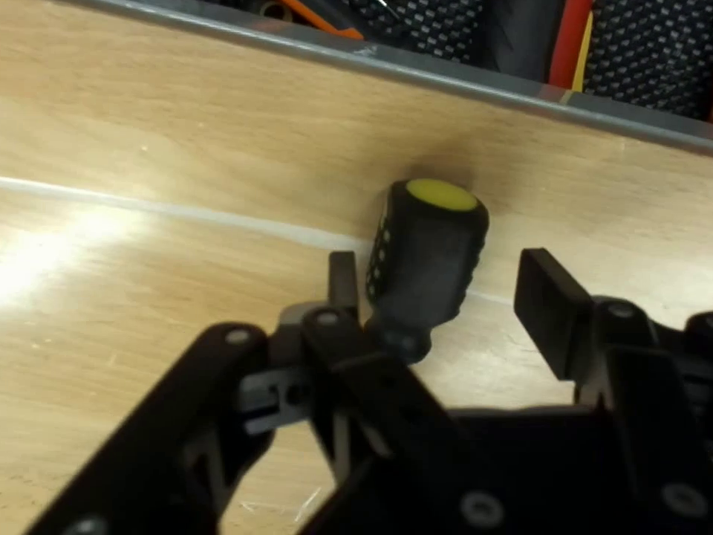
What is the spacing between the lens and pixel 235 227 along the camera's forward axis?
0.226 m

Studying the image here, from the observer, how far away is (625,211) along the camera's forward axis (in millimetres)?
215

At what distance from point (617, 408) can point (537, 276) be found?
7.5 cm

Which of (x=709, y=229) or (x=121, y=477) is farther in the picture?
(x=709, y=229)

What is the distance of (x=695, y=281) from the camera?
22.6 centimetres

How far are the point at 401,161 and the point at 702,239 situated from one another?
0.413 ft

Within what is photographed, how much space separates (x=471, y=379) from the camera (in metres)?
0.258

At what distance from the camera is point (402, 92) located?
0.200 meters

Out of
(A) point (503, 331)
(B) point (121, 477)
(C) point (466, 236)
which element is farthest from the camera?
(A) point (503, 331)

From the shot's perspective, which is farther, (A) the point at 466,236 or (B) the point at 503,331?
(B) the point at 503,331

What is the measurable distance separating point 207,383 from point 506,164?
0.152 m

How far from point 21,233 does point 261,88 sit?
121 mm

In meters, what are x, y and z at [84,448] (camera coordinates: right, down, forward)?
(-0.140, 0.093, 0.282)

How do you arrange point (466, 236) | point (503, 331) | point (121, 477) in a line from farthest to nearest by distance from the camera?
point (503, 331), point (466, 236), point (121, 477)

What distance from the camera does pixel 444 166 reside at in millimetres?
212

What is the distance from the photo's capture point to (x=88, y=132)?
211 millimetres

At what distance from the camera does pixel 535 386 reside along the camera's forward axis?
25.8 cm

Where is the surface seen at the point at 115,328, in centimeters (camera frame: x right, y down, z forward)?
(-10.9, 2.7, 24.9)

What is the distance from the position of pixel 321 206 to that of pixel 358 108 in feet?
0.135

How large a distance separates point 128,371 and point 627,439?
0.233m

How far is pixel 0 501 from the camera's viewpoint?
0.304 metres

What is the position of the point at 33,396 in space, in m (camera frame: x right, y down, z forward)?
(-0.158, 0.063, 0.268)
